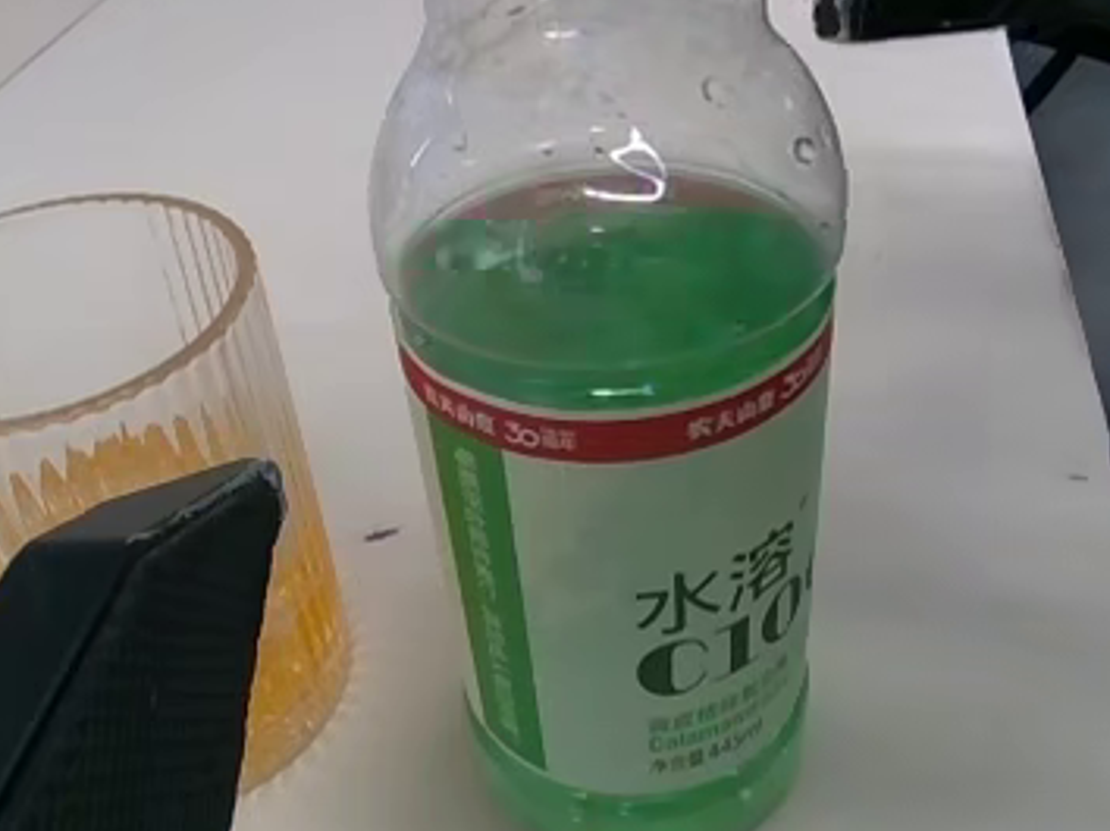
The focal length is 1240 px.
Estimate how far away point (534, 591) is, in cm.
17.5
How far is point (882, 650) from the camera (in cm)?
24.7
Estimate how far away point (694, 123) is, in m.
0.150
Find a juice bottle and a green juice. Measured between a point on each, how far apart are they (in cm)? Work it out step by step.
Juice bottle: at (609, 167), depth ≈ 14.9 cm
Green juice: at (556, 299), depth ≈ 15.1 cm
Gap across the image ≈ 1.7 cm
Depth gap = 15.1 − 14.9 = 0.2 cm
Straight-line distance = √(gap across the image² + depth gap²) = √(1.7² + 0.2²) = 1.7 cm
